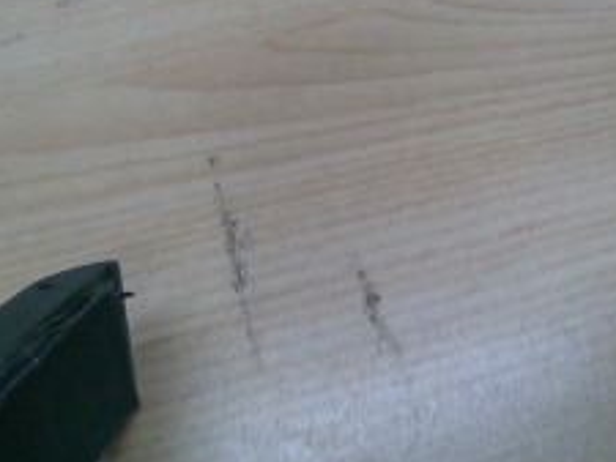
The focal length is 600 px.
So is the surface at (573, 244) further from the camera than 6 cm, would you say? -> Yes
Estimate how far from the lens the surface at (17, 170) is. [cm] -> Approximately 12.1 cm
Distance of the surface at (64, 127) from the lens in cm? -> Approximately 12.5 cm
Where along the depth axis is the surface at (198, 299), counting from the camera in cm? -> Approximately 10.5 cm
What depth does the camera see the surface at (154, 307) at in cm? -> Approximately 10.5 cm
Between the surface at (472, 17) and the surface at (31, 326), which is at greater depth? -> The surface at (472, 17)
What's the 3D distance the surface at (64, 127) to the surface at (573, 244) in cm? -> Approximately 10.2 cm
